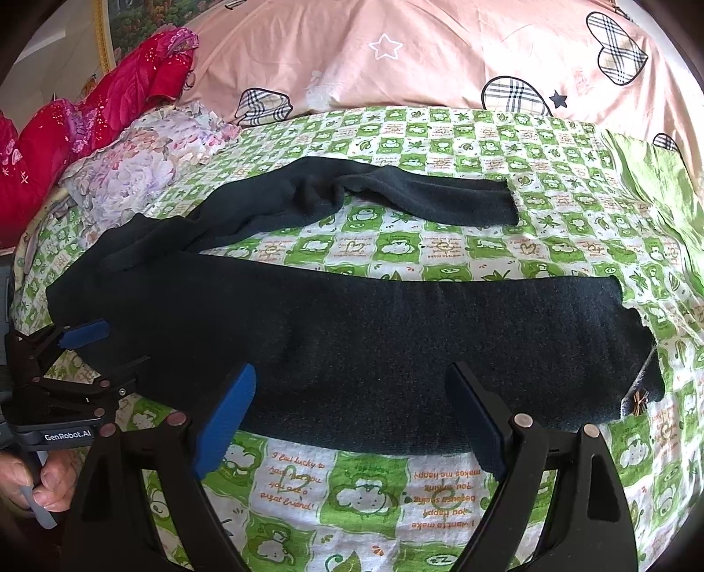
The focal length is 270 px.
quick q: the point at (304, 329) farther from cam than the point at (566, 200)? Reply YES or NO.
NO.
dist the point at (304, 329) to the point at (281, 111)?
53.8 cm.
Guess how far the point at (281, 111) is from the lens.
49.2 cm.
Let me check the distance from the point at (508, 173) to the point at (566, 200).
9.3 cm.
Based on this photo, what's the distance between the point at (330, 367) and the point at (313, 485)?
7.2 cm.
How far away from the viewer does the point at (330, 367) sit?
16.0 cm.
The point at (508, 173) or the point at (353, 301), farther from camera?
The point at (508, 173).
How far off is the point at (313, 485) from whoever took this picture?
11.5 cm.
